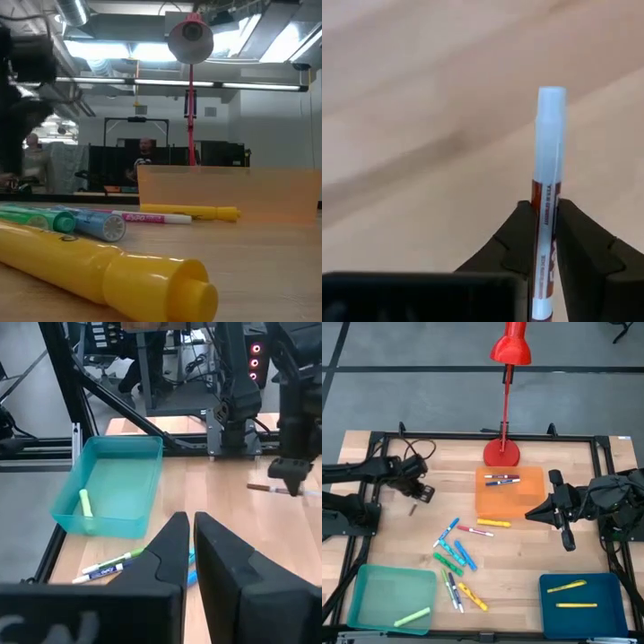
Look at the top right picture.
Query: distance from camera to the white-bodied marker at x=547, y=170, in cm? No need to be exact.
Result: ~9 cm.
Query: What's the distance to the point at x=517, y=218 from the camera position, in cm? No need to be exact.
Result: ~9 cm.
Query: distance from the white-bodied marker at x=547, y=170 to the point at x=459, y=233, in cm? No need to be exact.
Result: ~8 cm.
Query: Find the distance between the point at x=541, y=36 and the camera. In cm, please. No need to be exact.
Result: ~15 cm.
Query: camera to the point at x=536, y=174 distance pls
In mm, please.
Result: ~95 mm.
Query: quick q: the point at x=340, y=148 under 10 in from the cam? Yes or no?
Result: Yes.
